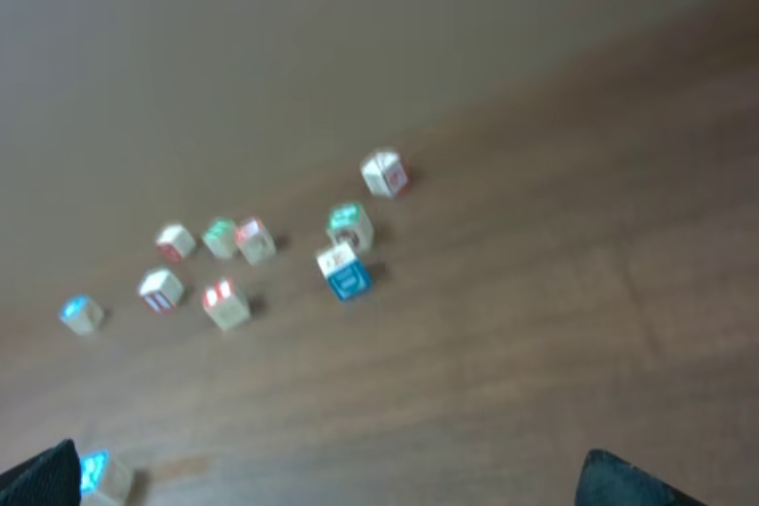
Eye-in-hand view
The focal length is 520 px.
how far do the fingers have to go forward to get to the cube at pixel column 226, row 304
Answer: 334 millimeters
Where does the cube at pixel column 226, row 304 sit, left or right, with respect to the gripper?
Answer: Left
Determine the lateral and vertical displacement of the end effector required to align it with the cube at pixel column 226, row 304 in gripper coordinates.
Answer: 93 millimeters left, then 134 millimeters down
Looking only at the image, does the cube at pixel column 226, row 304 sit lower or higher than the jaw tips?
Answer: Higher
